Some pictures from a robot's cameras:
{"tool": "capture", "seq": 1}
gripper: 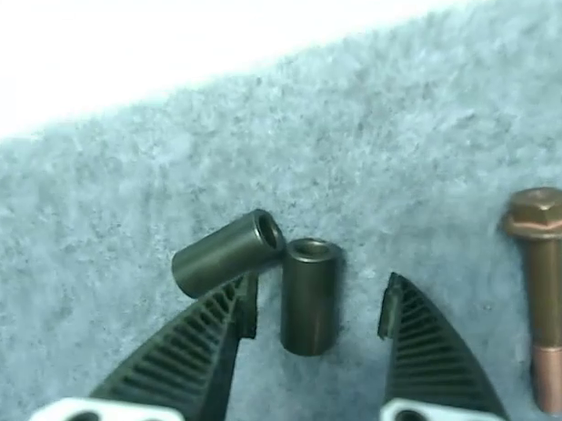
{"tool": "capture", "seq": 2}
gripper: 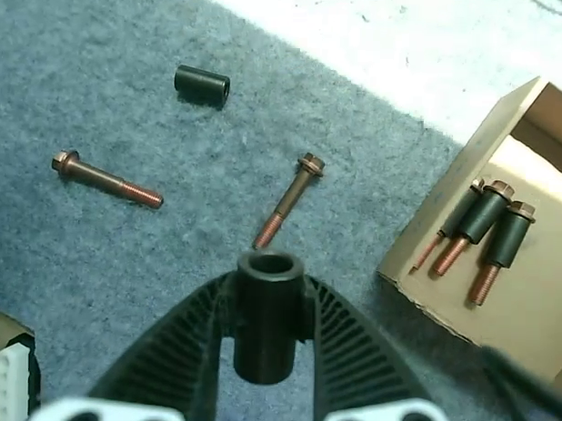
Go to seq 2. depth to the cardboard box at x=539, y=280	28.5 cm.
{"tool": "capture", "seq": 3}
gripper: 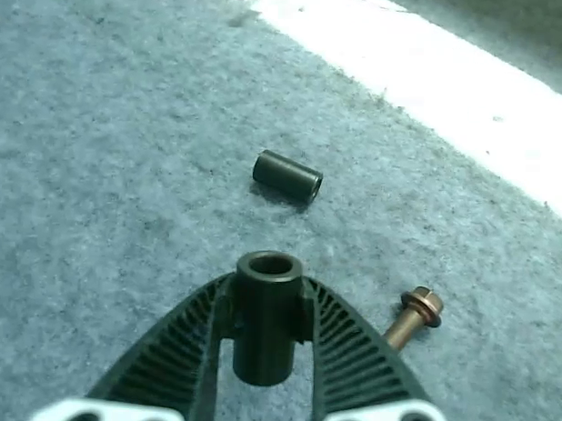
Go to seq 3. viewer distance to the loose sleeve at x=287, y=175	21.4 cm.
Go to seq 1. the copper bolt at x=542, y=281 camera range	11.6 cm.
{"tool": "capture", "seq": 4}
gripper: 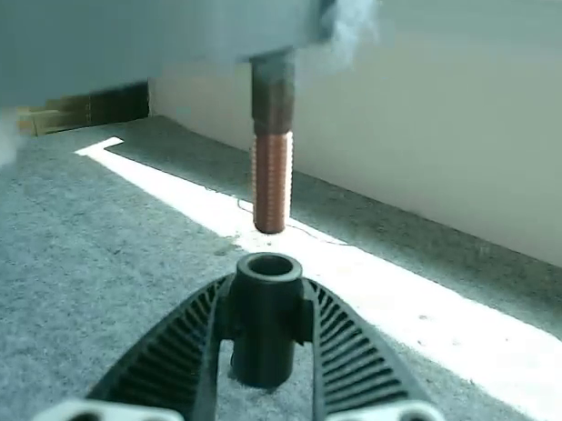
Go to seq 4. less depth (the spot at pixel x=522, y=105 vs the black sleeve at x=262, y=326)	The black sleeve at x=262, y=326.
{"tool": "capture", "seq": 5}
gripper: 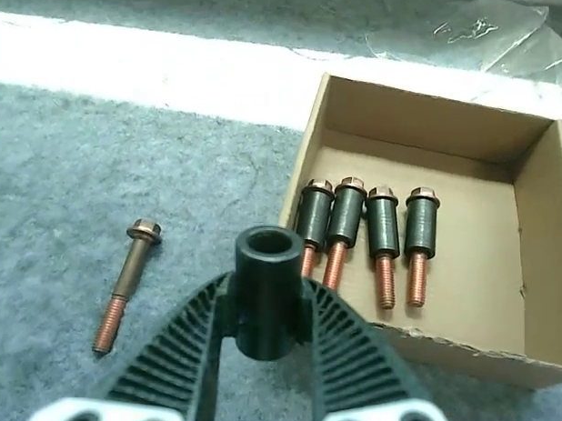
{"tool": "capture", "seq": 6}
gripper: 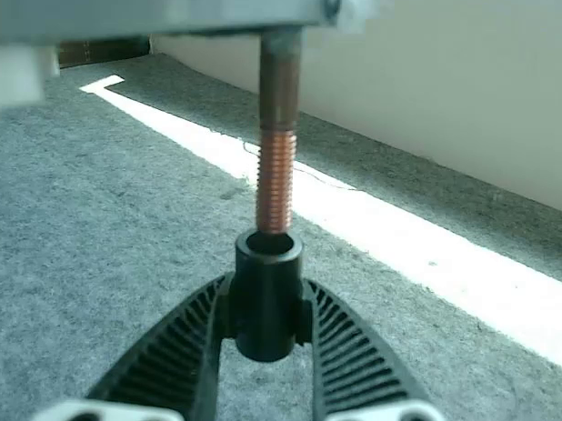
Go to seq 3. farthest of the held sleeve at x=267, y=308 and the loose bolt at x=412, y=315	The loose bolt.
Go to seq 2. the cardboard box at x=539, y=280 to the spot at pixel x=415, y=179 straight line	11.1 cm.
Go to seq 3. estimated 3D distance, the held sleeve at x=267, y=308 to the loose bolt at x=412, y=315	9.4 cm.
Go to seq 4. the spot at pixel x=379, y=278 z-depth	37.9 cm.
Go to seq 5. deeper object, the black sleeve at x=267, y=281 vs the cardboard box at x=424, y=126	The cardboard box.
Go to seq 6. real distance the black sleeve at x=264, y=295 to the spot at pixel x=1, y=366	20.4 cm.
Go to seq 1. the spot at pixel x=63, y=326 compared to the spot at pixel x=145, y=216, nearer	The spot at pixel x=145, y=216.
